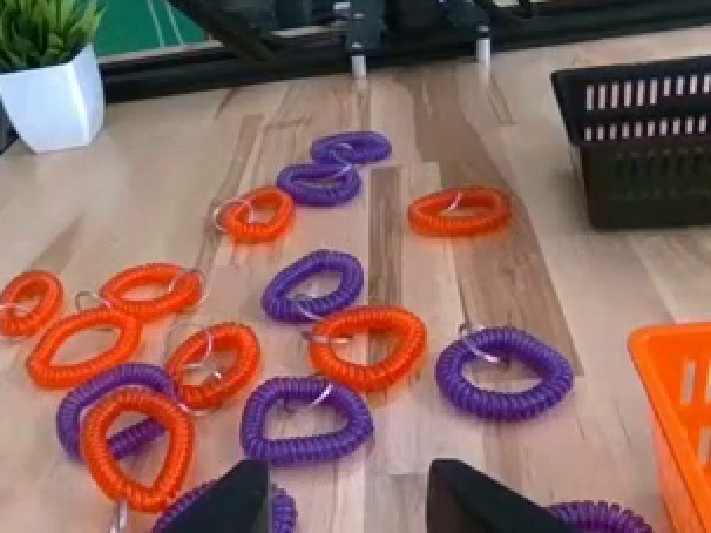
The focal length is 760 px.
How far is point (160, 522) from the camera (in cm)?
27.1
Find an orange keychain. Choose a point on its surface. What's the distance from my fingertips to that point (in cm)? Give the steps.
Where the fingertips would meet: pixel (362, 487), depth ~ 10.9 cm
Orange keychain: pixel (364, 320), depth ~ 35.1 cm
Forward = object depth - fingertip depth = 35.1 - 10.9 = 24.2 cm
Right of the fingertips ~ 2.5 cm
Down from the fingertips ~ -3.6 cm
Total distance = sqrt(forward**2 + right**2 + down**2) = sqrt(24.2**2 + 2.5**2 + (-3.6)**2) = 24.6 cm
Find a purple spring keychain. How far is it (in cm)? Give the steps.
Location: (491, 343)
Edge pixels: (437, 373), (571, 373)
Size in the image = 571 - 437 = 134 px
Real size ~ 5.2 cm
Distance from the camera = focal length * real size / size in the image = 760 * 5.2 / 134 = 29.5 cm
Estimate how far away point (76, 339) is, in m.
0.387
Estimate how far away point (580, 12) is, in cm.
67.9
